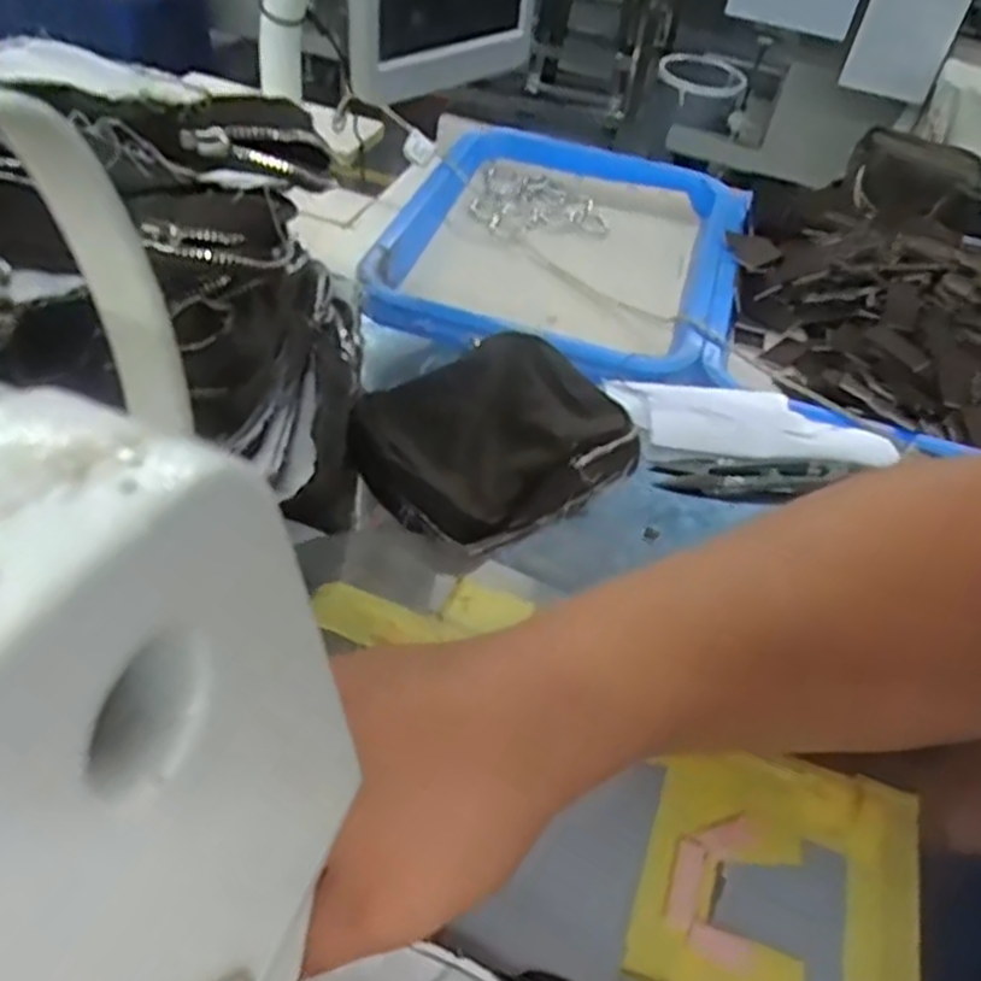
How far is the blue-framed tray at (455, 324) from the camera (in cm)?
61.7
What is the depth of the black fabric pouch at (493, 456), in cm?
44.5
